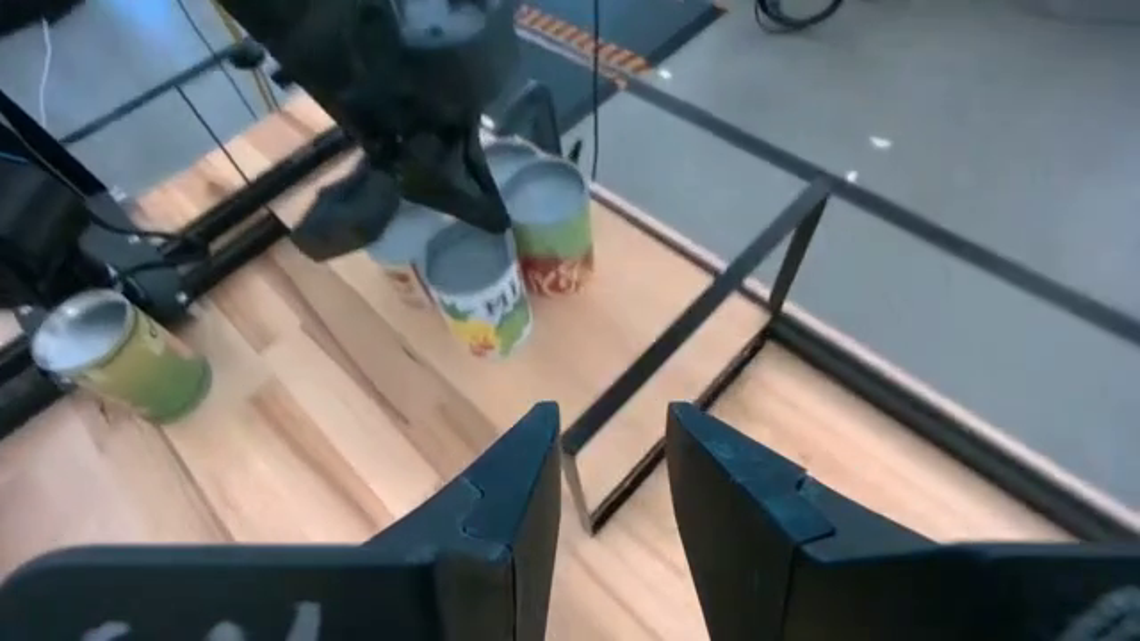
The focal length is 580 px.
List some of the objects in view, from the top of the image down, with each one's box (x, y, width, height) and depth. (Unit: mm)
black metal frame: [0, 41, 353, 397]; 529 mm
black metal frame: [0, 75, 1140, 466]; 379 mm

